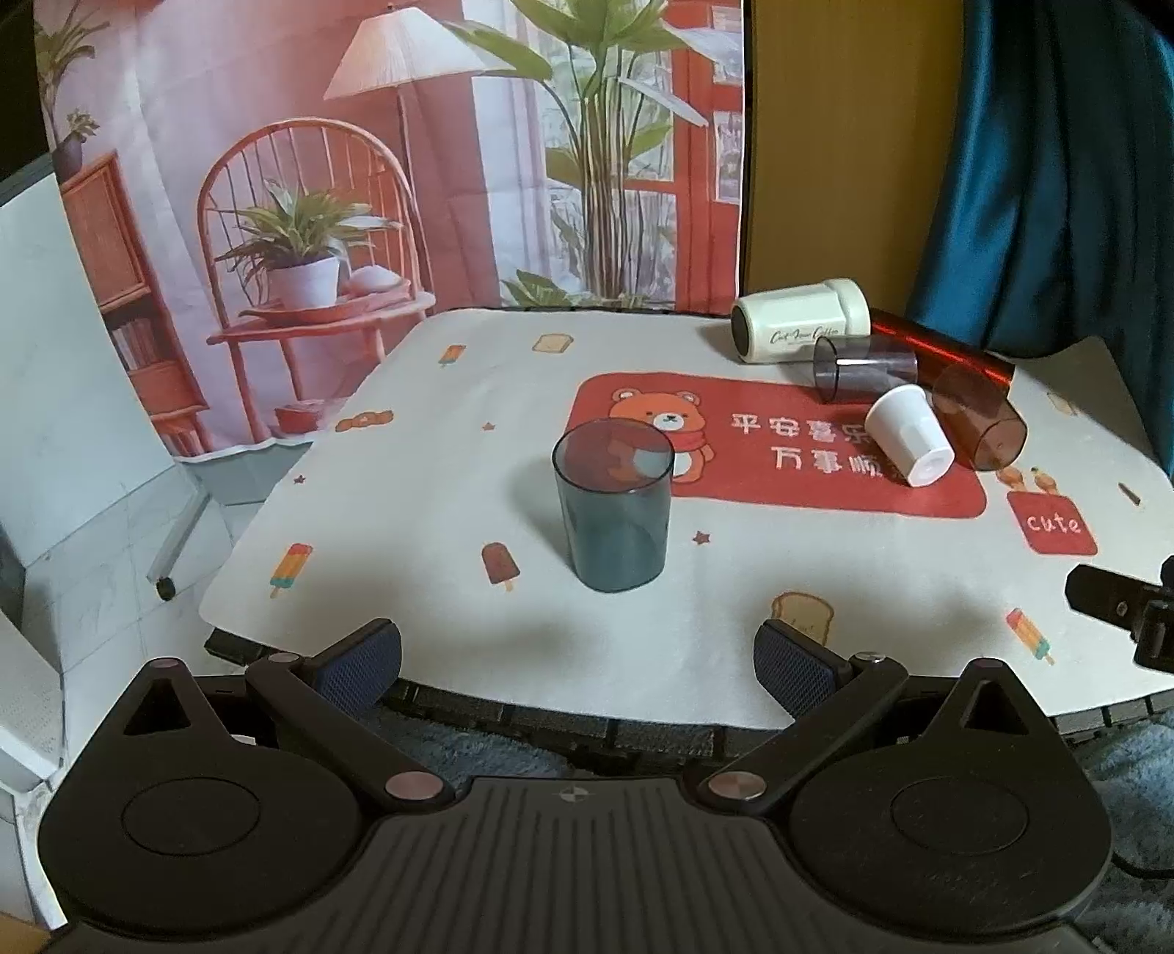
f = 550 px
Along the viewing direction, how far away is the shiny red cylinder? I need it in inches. about 18 inches
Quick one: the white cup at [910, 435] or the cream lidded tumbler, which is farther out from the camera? the cream lidded tumbler
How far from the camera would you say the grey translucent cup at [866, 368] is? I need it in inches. about 18 inches
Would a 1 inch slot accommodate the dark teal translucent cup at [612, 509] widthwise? no
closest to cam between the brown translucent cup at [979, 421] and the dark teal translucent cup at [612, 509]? the dark teal translucent cup
